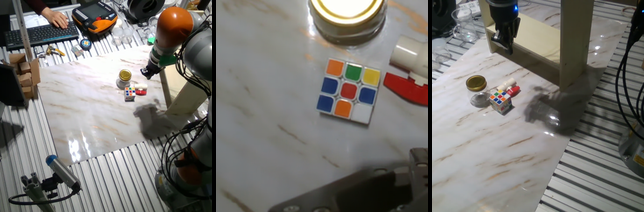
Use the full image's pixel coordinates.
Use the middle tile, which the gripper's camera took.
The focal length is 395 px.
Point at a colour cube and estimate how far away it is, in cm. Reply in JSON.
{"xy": [347, 90], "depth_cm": 38.6}
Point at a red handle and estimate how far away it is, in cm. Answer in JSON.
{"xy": [416, 91], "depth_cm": 42.6}
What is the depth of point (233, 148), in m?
0.439
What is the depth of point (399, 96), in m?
0.441
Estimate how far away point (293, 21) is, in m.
0.444
